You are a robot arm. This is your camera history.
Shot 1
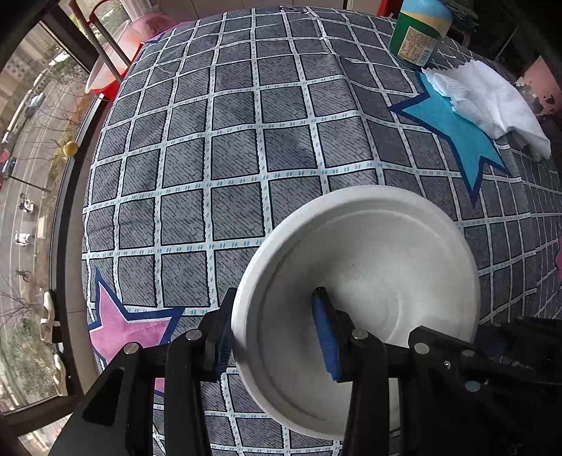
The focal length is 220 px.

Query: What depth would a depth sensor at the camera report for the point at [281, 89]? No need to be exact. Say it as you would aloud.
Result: Sixteen centimetres.
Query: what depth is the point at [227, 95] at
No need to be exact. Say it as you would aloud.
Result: Sixteen centimetres.
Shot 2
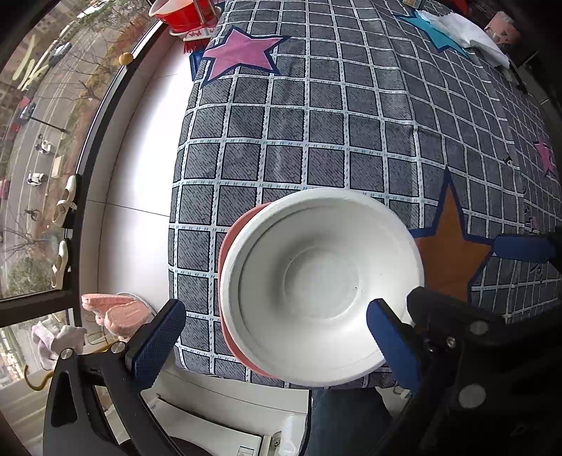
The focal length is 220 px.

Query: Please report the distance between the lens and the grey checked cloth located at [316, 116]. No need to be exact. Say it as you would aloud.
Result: Twenty-one centimetres.
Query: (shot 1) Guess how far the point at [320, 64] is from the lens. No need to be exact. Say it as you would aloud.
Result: Sixteen centimetres.
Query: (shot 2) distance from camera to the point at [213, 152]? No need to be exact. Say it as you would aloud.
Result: Twenty-two centimetres.
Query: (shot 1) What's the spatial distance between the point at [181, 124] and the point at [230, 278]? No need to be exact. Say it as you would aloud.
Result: Fourteen centimetres.
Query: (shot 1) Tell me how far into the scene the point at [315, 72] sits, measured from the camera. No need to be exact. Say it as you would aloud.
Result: Sixteen centimetres.
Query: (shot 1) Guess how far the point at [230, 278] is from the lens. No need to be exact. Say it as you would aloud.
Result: Fourteen centimetres.
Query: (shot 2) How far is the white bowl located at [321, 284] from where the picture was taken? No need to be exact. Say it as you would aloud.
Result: Eighteen centimetres.
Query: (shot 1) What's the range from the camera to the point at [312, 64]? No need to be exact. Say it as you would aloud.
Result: Sixteen centimetres.
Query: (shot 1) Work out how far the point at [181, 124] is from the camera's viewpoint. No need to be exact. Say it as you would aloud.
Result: Sixteen centimetres.
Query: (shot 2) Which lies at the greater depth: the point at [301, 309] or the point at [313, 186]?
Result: The point at [313, 186].
